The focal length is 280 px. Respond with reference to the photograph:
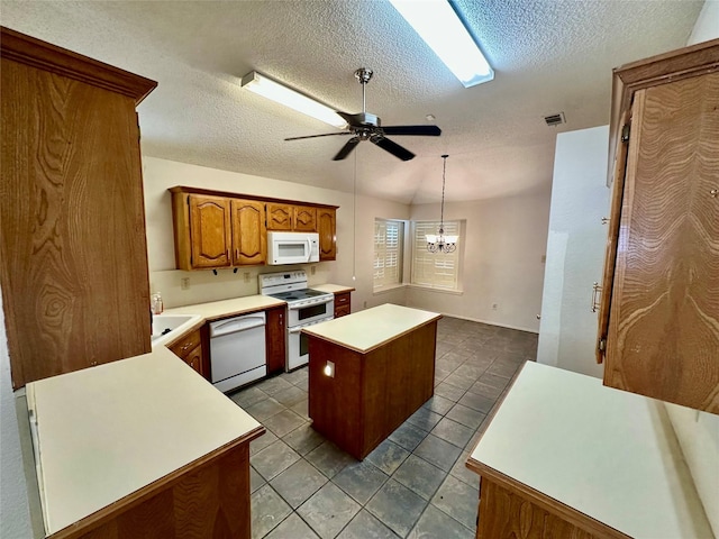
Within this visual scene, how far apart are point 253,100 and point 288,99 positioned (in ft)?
1.94

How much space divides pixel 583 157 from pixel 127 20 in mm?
3167

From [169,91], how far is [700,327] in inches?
120

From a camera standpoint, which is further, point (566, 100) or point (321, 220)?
point (321, 220)

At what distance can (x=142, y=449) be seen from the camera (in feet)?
3.19

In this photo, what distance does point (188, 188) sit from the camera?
2.75 metres

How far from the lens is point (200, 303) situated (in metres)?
3.22

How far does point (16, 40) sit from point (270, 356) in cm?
302

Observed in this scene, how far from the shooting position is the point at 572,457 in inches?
41.3

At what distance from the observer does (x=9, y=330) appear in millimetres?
828

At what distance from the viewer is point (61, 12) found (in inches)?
56.7

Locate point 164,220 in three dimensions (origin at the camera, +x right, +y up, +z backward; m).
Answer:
(-2.07, 0.52, -2.94)

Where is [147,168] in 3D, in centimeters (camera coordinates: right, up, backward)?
(-212, 101, -278)

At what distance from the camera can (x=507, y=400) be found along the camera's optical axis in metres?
1.42

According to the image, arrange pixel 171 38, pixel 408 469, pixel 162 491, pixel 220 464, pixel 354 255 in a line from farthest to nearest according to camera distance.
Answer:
pixel 354 255 → pixel 408 469 → pixel 171 38 → pixel 220 464 → pixel 162 491

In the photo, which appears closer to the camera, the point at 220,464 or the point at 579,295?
the point at 220,464

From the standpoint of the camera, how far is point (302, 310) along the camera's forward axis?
349 cm

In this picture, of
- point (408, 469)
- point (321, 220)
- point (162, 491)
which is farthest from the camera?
point (321, 220)

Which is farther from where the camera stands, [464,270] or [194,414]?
[464,270]

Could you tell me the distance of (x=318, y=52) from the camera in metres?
1.86

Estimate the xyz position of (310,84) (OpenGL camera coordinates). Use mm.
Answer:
(-389, 1472, -2205)

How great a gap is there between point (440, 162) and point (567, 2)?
2799mm

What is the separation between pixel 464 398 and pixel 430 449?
3.02ft
